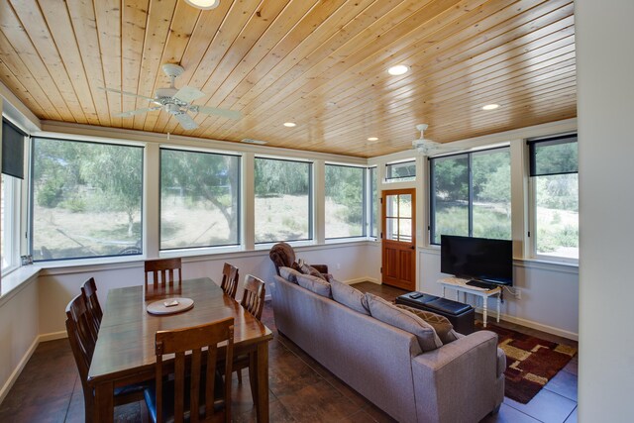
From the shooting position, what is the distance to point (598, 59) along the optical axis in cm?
62

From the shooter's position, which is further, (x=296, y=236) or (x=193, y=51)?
(x=296, y=236)

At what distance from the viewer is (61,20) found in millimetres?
1769

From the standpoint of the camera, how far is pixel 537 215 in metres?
4.16

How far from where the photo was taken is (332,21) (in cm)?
180

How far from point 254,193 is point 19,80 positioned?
3163 millimetres

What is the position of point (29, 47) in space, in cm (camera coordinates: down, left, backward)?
(-110, 193, -205)

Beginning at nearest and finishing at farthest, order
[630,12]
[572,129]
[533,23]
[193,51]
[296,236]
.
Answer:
[630,12] < [533,23] < [193,51] < [572,129] < [296,236]

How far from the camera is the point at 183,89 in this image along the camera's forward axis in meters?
2.07

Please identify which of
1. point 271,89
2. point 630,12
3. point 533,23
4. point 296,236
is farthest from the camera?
point 296,236

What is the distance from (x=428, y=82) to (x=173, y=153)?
380 cm

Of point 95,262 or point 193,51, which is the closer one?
point 193,51

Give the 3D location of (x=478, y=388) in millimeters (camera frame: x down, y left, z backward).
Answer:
(1239, -1132, -2137)

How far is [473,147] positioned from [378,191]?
2.08 m

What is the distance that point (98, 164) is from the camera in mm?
4184

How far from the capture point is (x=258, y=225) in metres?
5.49

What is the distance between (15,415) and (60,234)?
90.2 inches

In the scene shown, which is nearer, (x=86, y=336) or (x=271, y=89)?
(x=86, y=336)

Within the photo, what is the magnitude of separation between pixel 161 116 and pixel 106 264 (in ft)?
6.87

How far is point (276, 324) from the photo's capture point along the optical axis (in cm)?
385

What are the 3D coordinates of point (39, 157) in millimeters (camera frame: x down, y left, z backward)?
(-679, 3465, -3812)

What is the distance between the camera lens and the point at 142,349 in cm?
180

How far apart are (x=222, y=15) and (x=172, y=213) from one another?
3.62 metres
